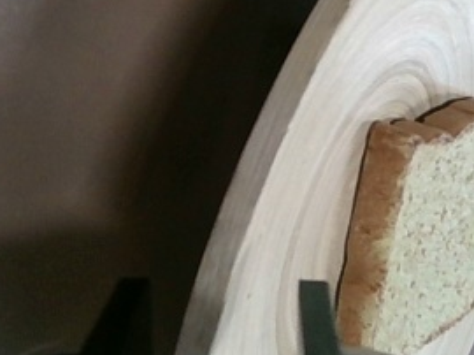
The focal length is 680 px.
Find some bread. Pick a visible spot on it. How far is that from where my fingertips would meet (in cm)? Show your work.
Where the fingertips would meet: pixel (222, 344), depth ≈ 16.4 cm
Bread: pixel (441, 201), depth ≈ 29.3 cm
Forward = object depth − fingertip depth = 29.3 − 16.4 = 12.9 cm
Right of the fingertips ≈ 8.6 cm
Down from the fingertips ≈ -1.3 cm
Straight-line distance = √(forward² + right² + down²) = √(12.9² + 8.6² + (-1.3)²) = 15.6 cm
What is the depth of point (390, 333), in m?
0.285
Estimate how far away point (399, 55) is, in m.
0.255
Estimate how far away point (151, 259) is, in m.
0.190
